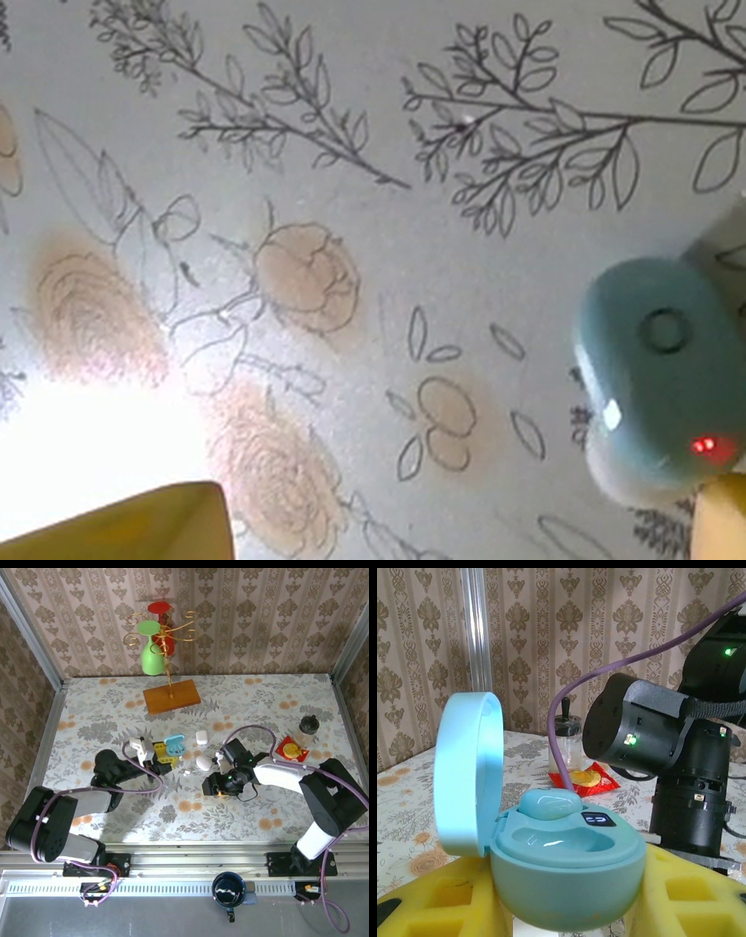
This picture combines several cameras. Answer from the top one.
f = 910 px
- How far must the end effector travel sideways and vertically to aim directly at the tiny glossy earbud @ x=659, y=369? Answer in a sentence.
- That's 1.9 cm to the right and 1.9 cm up.
